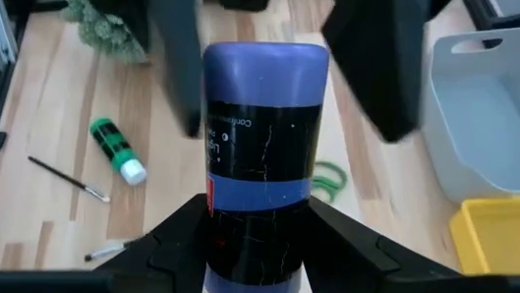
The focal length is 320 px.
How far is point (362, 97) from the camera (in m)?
0.100
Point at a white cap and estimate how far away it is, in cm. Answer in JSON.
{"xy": [133, 170], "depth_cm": 39.2}
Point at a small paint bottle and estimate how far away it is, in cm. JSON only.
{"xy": [111, 141], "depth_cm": 40.9}
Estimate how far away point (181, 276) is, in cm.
6.5
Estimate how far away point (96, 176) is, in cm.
42.5
